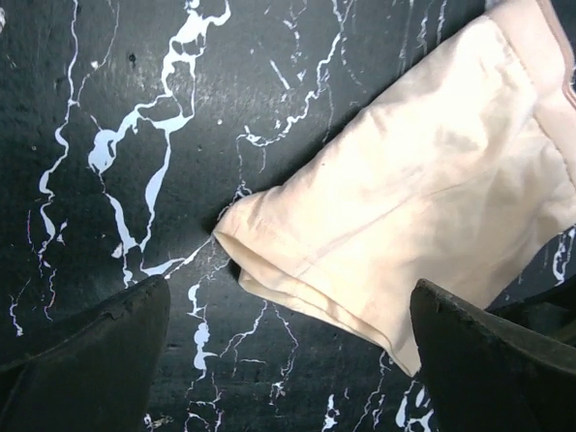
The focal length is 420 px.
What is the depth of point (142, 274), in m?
0.216
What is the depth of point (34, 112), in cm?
18.2
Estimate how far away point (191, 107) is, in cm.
20.7
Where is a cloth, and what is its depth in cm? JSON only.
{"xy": [461, 171], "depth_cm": 27.0}
